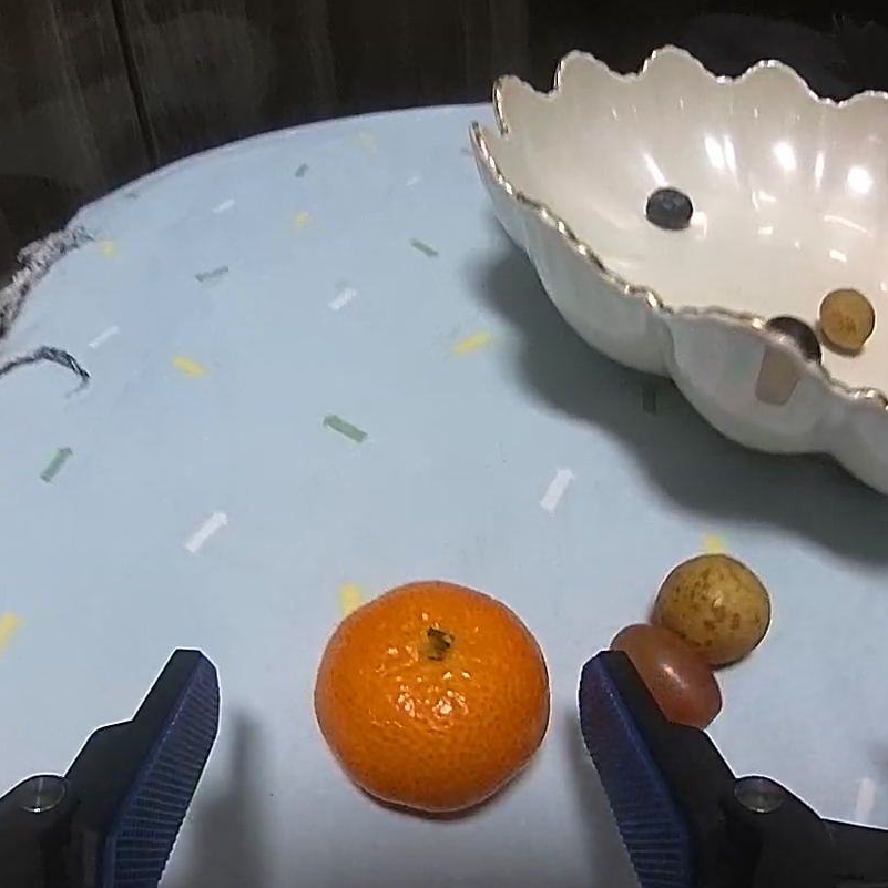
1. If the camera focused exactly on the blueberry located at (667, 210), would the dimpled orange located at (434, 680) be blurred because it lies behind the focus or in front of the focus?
in front of the focus
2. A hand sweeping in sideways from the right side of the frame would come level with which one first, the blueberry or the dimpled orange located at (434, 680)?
the blueberry
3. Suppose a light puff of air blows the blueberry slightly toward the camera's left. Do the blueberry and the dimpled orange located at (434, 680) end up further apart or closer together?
closer together
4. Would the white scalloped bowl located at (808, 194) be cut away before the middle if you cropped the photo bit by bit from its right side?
yes
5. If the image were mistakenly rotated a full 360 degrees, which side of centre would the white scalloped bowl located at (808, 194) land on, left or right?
right
